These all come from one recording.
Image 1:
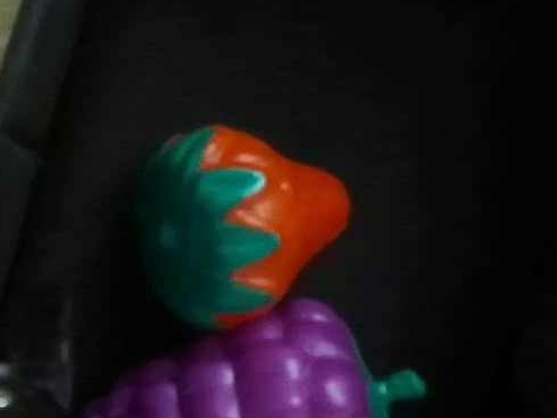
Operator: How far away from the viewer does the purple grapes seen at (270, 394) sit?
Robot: About 16.4 centimetres.
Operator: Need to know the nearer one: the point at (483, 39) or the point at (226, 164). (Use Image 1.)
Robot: The point at (226, 164).
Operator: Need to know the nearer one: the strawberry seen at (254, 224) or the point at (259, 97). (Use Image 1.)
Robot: The strawberry seen at (254, 224).
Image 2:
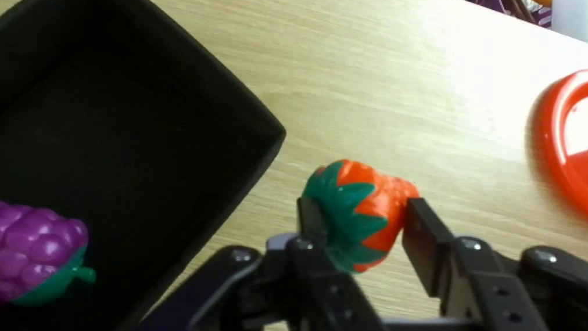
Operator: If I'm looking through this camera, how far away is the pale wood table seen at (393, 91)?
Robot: About 31.6 centimetres.
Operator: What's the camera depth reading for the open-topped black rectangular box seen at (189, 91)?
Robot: About 25.9 centimetres.
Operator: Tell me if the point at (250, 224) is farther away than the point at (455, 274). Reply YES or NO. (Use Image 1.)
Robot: NO.
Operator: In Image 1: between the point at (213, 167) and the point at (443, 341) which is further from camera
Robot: The point at (443, 341).
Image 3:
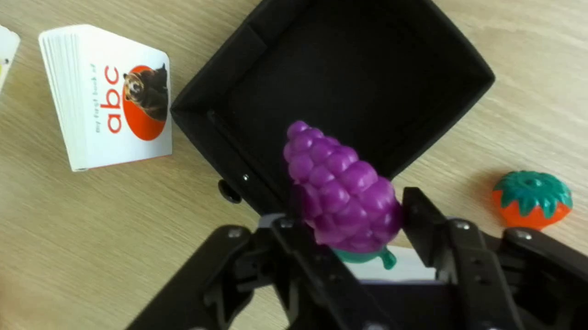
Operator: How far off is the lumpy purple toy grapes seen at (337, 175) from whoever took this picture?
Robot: About 15.9 centimetres.
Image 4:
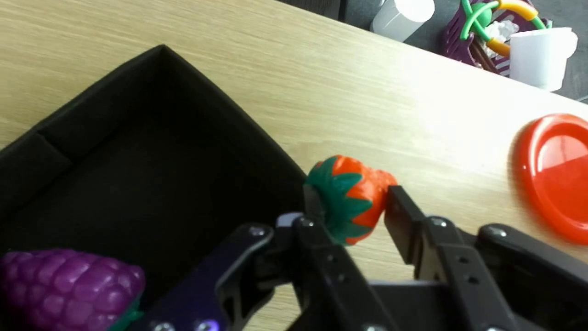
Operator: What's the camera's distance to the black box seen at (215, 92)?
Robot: About 19.7 centimetres.
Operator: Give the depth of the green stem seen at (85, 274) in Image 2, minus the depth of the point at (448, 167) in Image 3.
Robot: -5.8 centimetres.
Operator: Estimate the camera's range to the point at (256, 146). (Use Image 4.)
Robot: About 20.7 centimetres.
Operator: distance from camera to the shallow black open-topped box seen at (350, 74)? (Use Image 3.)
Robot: About 26.7 centimetres.
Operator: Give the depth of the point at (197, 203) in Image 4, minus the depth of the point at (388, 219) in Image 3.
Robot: 8.7 centimetres.
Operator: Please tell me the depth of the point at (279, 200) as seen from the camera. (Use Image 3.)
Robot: About 27.0 centimetres.
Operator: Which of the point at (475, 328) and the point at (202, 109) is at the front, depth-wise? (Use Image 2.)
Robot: The point at (475, 328).
